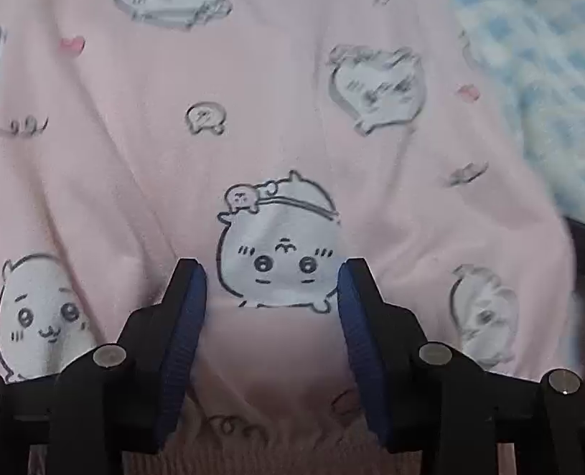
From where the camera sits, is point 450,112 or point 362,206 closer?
point 362,206

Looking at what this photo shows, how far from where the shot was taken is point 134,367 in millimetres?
78

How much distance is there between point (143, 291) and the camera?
107mm

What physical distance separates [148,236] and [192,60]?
0.204ft

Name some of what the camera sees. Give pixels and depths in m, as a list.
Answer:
- bed (565, 19): 0.224 m

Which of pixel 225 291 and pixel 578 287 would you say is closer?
pixel 225 291

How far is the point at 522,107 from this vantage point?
19.3 centimetres

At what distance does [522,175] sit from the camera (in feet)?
0.485

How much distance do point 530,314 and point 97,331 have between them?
0.125 m

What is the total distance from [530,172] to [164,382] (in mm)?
144

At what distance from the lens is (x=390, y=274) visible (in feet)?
0.411

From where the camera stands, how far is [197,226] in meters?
0.115

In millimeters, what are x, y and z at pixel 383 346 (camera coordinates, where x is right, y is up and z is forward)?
(18, -22, 87)

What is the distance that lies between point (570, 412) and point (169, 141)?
0.119 meters

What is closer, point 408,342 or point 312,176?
point 408,342

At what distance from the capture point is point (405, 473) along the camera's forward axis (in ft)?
0.351

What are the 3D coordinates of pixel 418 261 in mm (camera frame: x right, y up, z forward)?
(37, -8, 128)

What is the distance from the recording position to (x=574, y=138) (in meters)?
0.189
